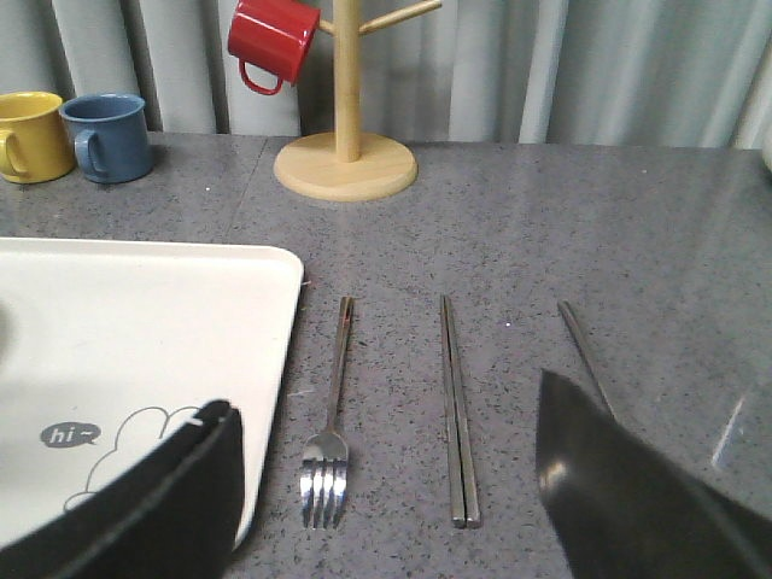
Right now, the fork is 21.0 cm from the gripper tips.
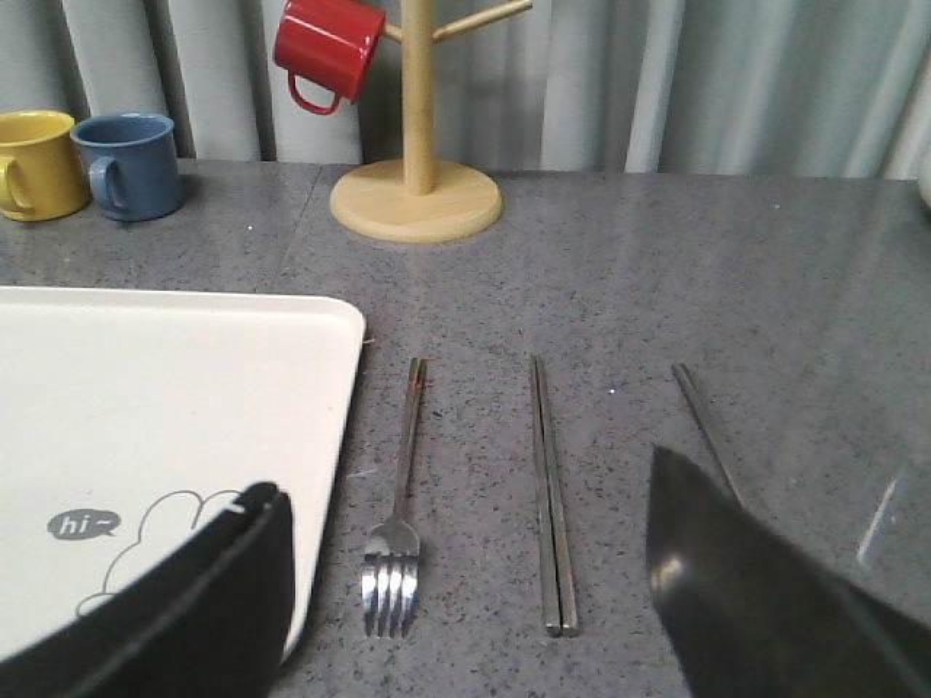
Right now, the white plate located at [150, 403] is 33.3 cm from the gripper tips.
